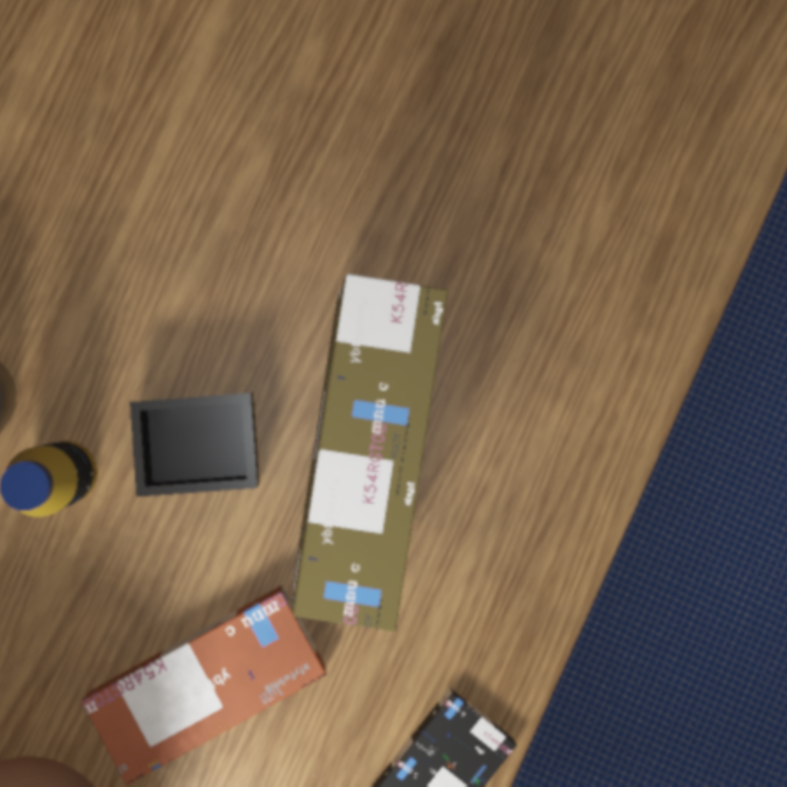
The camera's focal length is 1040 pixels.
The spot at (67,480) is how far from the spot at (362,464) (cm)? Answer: 19.7 centimeters
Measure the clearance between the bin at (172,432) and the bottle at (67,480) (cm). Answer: 3.3 centimeters
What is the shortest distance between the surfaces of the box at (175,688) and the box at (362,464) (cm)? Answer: 1.4 centimeters
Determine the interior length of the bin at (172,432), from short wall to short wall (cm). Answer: 6.9 centimeters
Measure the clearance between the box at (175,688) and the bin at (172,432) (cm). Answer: 7.5 centimeters
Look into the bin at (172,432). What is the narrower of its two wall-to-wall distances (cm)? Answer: 5.2 centimeters
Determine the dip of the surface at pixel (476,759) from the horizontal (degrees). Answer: 0°
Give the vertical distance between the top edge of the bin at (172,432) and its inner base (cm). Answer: 3.8 centimeters
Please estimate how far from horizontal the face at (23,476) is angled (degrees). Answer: 0°
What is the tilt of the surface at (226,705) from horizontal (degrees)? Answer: 0°
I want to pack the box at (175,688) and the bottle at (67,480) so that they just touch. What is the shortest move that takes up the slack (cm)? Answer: 12.3 centimeters
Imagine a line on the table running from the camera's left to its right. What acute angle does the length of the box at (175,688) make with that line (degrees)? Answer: 29°
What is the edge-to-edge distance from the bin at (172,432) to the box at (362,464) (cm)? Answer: 3.4 centimeters
